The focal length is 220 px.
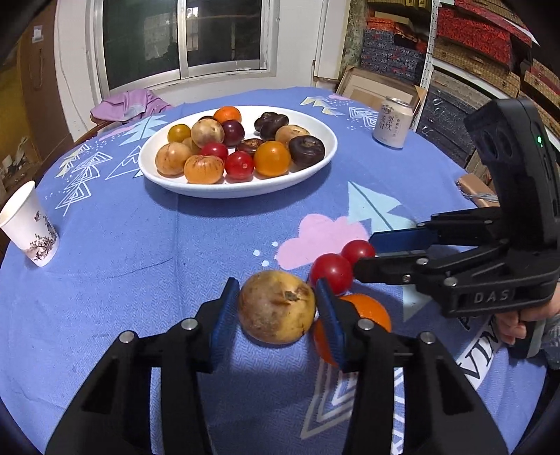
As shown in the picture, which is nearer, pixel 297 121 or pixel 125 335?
pixel 125 335

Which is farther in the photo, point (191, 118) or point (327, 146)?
point (191, 118)

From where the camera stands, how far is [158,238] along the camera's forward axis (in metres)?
0.178

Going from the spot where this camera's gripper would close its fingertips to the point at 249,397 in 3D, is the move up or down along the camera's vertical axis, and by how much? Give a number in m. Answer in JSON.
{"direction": "down", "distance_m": 0.066}

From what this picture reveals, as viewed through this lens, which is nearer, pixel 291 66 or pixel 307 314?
pixel 307 314

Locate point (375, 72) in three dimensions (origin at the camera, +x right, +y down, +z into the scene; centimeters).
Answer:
(67.1, -107.4, 105.4)

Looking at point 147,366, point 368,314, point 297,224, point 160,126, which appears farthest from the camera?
point 160,126

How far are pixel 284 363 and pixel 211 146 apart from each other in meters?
0.224

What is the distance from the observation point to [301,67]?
1.182 meters

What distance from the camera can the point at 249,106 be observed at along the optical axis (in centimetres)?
33.9

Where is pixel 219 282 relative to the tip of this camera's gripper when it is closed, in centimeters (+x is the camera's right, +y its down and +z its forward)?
(-4.2, 0.4, 2.4)

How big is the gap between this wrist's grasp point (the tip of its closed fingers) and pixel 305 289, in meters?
0.021

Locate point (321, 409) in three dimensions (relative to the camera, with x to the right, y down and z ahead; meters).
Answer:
(0.028, 0.110, 0.096)

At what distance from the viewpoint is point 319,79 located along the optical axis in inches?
50.10

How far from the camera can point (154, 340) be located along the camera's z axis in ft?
0.224

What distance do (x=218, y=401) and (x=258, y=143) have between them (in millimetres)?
254

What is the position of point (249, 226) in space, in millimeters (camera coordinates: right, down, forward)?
(-24, -4, 193)

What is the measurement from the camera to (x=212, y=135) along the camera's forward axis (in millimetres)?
234

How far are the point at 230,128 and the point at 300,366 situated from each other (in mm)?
277

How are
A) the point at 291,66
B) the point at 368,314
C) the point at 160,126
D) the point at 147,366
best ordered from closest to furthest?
the point at 147,366
the point at 368,314
the point at 160,126
the point at 291,66

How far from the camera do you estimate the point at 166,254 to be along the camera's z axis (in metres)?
0.167

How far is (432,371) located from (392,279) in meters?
0.075

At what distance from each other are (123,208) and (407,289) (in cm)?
30.3

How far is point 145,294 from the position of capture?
140 millimetres

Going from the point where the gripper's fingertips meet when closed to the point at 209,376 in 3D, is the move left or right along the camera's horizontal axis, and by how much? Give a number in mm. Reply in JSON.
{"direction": "left", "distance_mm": 42}

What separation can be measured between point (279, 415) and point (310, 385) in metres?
0.028

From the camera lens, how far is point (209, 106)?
0.432m
